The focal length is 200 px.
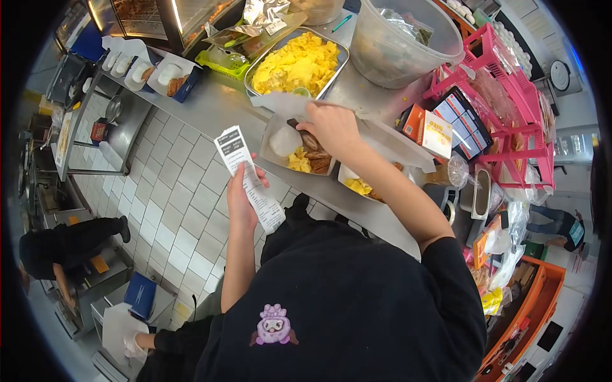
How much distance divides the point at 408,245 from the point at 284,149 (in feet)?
1.52

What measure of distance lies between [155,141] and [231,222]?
4.658 feet

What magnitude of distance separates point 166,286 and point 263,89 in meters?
1.69

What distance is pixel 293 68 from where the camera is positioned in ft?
1.44

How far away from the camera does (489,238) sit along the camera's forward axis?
44.3 cm

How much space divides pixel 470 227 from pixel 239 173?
0.79m

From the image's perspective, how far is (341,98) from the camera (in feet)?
1.73

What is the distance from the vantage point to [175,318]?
114.9 centimetres

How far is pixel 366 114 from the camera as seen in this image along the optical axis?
0.52 metres

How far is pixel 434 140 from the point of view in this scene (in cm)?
42.9

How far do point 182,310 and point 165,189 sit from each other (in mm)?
1031

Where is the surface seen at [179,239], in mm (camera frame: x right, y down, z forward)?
(-997, 380, 1256)

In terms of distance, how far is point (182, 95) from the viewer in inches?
18.44

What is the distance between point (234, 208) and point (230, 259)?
0.10 m

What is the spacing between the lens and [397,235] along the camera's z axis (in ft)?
1.79

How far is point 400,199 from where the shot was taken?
29.8 centimetres

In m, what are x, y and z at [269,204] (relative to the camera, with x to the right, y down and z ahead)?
(-0.078, 0.027, 0.390)

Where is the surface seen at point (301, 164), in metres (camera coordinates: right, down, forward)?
(-0.015, -0.065, 0.475)
